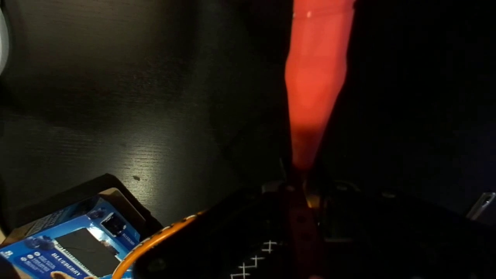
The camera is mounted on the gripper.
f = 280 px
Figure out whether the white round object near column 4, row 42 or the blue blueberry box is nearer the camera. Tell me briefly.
That's the white round object.
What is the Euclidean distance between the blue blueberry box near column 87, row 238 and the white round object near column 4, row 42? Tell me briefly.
Close to 23.4cm.
